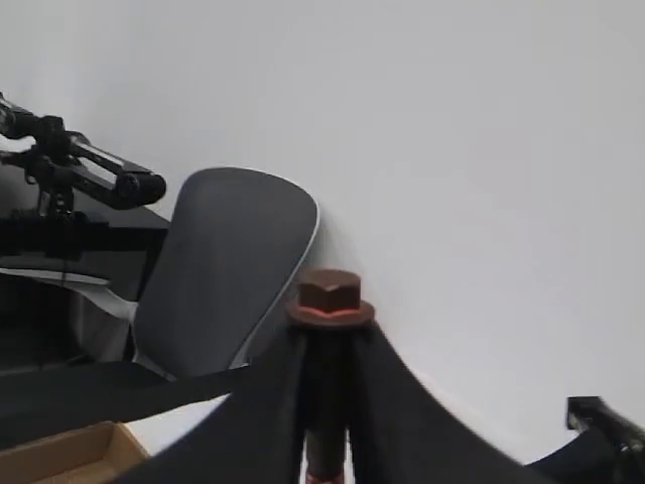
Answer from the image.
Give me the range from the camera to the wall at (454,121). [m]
0.86m
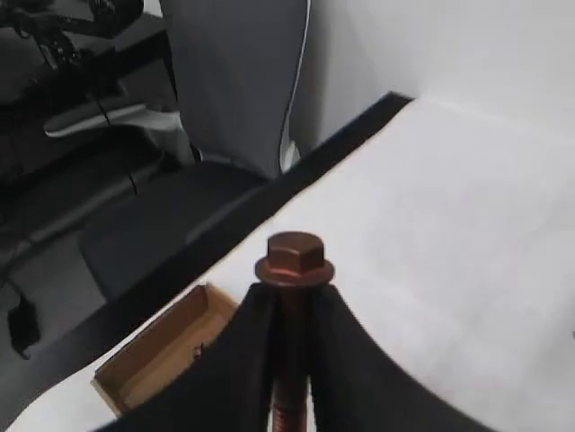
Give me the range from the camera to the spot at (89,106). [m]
1.14m
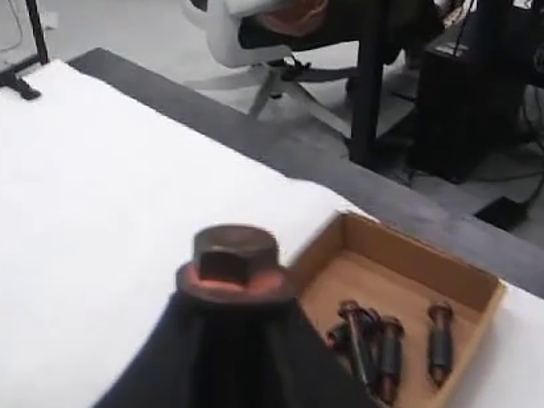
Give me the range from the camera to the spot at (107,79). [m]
0.87m
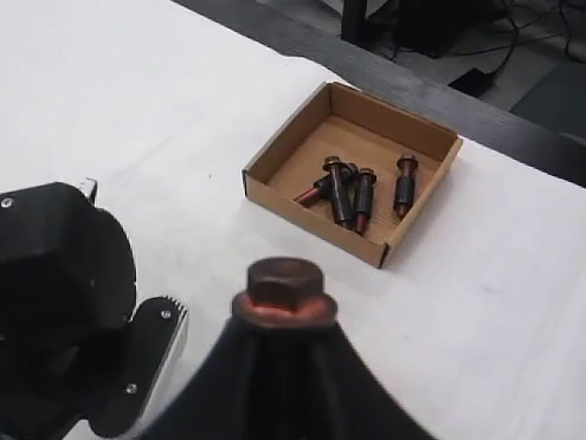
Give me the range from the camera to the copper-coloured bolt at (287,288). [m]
0.11m
